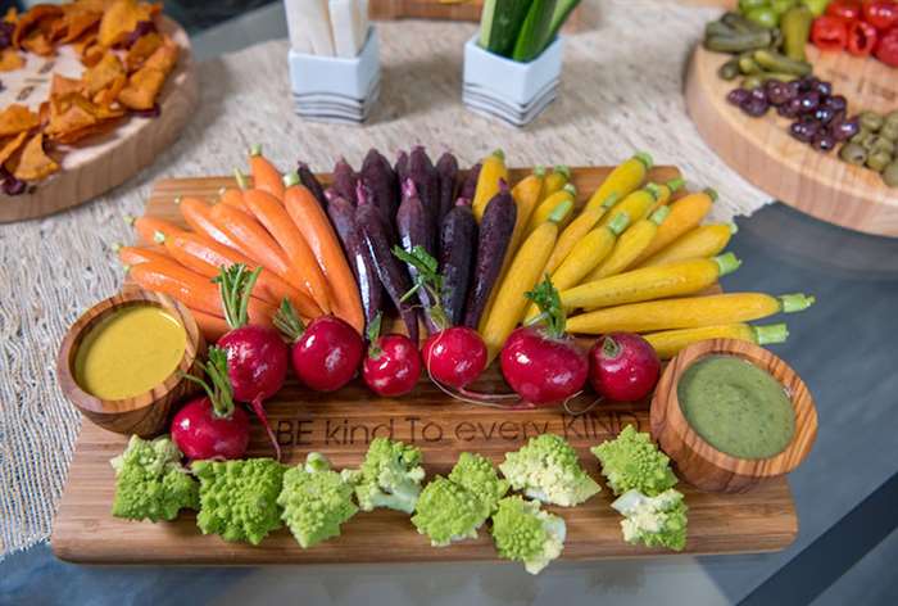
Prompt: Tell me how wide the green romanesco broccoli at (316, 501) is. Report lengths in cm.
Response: 4.2

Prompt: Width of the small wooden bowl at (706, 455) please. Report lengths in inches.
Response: 3.1

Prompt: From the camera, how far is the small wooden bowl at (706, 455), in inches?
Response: 21.7

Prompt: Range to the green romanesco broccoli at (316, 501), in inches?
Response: 21.5

